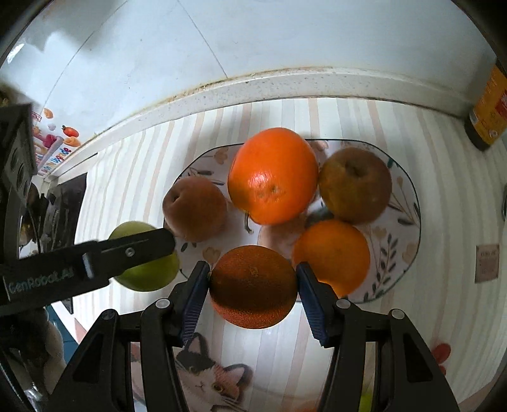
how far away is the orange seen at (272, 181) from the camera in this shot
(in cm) ~13.9 cm
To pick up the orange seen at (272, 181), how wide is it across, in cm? ~7.1 cm
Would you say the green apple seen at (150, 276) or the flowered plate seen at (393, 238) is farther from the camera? the flowered plate
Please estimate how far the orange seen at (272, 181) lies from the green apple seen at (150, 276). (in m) ~0.110 m
